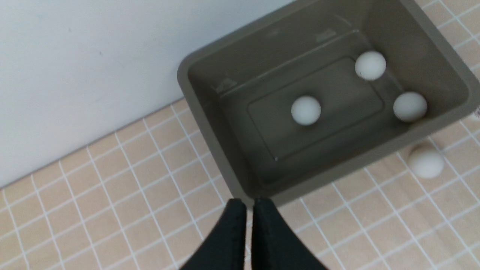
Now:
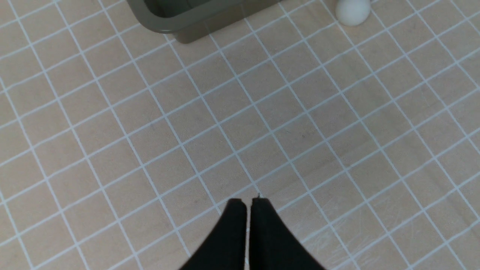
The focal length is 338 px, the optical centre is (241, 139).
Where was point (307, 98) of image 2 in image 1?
[382, 245]
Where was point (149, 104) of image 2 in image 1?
hidden
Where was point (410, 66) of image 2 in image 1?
out of view
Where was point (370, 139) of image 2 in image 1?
out of view
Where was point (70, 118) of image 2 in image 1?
[174, 257]
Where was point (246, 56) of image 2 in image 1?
[323, 201]
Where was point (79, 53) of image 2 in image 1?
[180, 197]
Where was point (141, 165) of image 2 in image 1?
out of view
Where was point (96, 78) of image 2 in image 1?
[194, 220]
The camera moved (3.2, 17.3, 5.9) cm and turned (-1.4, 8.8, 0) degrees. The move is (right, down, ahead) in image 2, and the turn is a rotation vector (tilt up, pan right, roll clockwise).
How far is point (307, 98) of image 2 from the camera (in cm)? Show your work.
Same point in image 1: (382, 245)
Lens distortion: small
With the camera's turn undone = (382, 245) rotated by (1.4, -8.8, 0) degrees = (324, 231)
Disparity in y = 231 − 98 = 133 px
Pixels from centre = 231 − 139 = 92 px
Depth = (focal length × move down − pixels from centre × move ahead) ÷ disparity = (338 × 17.3 − 92 × 5.9) ÷ 133 = (5847.4 − 542.8) ÷ 133 = 5304.6 ÷ 133 = 39.9 cm
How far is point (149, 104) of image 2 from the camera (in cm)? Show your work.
Same point in image 1: hidden, so can't triangulate
Estimated depth ≈ 39.3 cm
